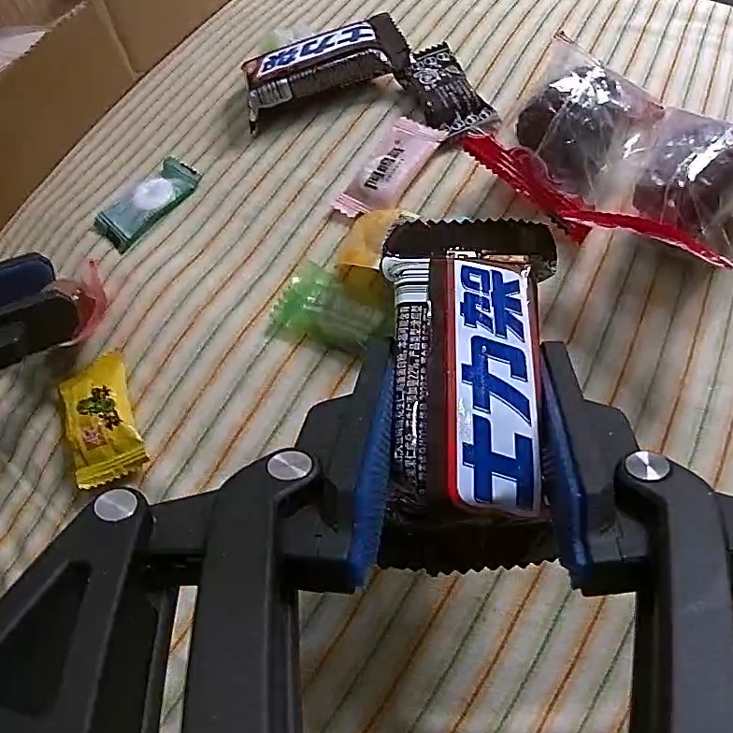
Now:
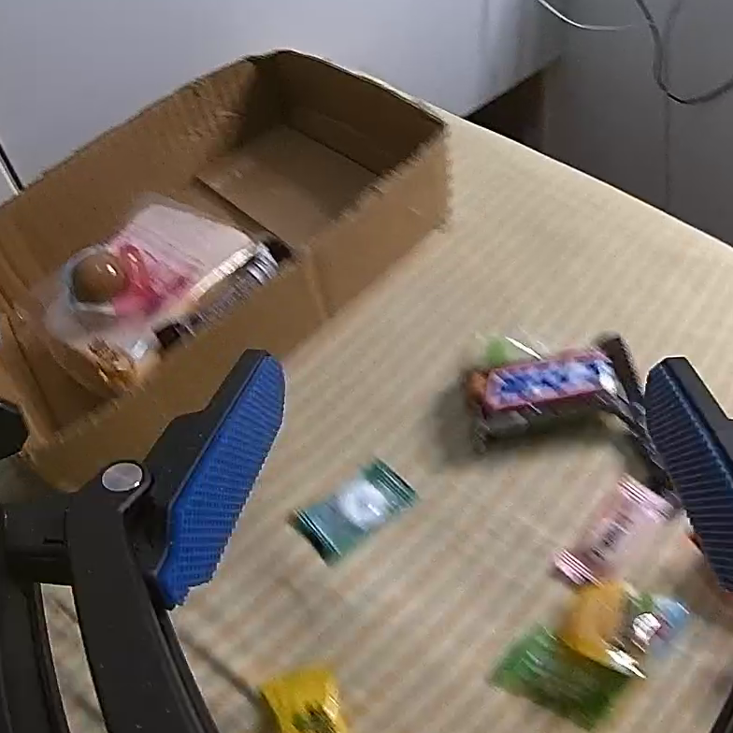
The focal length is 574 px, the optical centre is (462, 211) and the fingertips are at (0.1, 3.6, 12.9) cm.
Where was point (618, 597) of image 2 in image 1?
[395, 223]
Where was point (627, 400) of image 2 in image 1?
[392, 53]
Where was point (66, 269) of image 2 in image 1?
out of view
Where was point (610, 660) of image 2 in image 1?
[383, 270]
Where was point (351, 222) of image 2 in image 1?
out of view
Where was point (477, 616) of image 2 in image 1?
[254, 268]
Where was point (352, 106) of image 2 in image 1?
out of view
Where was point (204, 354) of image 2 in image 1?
[12, 91]
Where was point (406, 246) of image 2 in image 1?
[209, 12]
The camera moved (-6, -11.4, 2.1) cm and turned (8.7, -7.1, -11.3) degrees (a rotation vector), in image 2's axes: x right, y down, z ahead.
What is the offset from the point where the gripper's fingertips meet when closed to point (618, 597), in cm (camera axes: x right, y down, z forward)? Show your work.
Same point in image 1: (395, 223)
Lens distortion: too large to triangulate
Depth ≈ 17.1 cm
Right of the camera ≈ 5.8 cm
Down from the camera ≈ 14.3 cm
Offset = (right, down, depth) - fingertips = (5.8, 14.3, 17.1) - (0.1, 3.6, 12.9) = (5.7, 10.7, 4.2) cm
Would the fingertips close on that exact spot? no
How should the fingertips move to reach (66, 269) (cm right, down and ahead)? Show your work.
Same point in image 1: out of view, so can't triangulate
Depth ≈ 22.2 cm
Right of the camera ≈ -18.6 cm
Down from the camera ≈ 2.7 cm
Offset = (right, down, depth) - fingertips = (-18.6, 2.7, 22.2) - (0.1, 3.6, 12.9) = (-18.7, -0.9, 9.3) cm
Would the fingertips close on that exact spot? no
